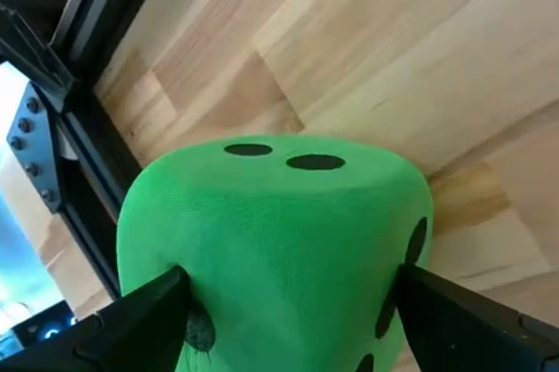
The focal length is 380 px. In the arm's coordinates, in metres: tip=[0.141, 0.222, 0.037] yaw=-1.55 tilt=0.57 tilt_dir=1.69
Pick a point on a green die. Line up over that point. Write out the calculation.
Green die: pixel (387, 269)
Where the gripper would land: (296, 280)
Gap right in the image ≈ 0.024 m
Gap up in the image ≈ 0.008 m
Image right, in the arm's axes = (cos(yaw), sin(yaw)) = (cos(-1.55), sin(-1.55)) = (0.021, -1.000)
Image up, in the arm's axes = (-sin(yaw), cos(yaw)) = (1.000, 0.021)
Move = gap right · image right + gap up · image up = 0.024 · (0.021, -1.000) + 0.008 · (1.000, 0.021) = (0.009, -0.024) m
New position = tip + move = (0.141, 0.222) + (0.009, -0.024) = (0.150, 0.198) m
Length of the move = √(0.009² + (-0.024)²) = 0.026 m
Lined up before the move (within 0.02 m)? 0.026 ≥ 0.02, so no
